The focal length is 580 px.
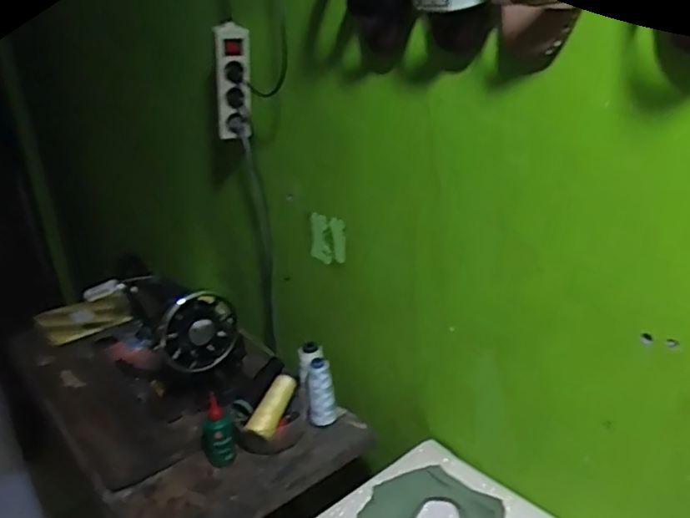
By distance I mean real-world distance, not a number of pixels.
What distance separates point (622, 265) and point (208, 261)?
90.1cm

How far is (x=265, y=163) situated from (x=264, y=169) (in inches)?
0.40

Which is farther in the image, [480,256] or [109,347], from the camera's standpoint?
[109,347]

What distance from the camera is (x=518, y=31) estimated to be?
0.564 metres

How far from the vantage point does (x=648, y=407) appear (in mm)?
597

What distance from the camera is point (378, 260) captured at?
87.6 cm

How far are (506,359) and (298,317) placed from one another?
16.50 inches

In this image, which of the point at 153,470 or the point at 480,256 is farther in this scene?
the point at 153,470

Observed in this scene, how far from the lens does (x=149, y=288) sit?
1.152 metres

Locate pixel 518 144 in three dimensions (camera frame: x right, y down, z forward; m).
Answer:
(0.189, -0.124, 0.628)

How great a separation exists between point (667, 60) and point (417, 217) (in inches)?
13.97

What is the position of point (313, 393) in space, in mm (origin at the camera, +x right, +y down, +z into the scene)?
(-51, 214, 925)

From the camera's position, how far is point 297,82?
2.803 feet

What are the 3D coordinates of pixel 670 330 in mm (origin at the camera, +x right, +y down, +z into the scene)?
(313, 69, 557)

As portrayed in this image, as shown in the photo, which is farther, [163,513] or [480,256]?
[163,513]

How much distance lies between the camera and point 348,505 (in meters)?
0.765

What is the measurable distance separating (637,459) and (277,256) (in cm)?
63.6

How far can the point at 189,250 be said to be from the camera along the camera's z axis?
127.5 centimetres

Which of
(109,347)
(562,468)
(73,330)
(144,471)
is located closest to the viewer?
(562,468)

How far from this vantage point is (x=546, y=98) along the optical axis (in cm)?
58.7

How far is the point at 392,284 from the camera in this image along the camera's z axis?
0.860 metres

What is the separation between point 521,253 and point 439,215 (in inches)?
4.61

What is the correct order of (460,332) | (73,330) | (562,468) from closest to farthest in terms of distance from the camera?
(562,468), (460,332), (73,330)
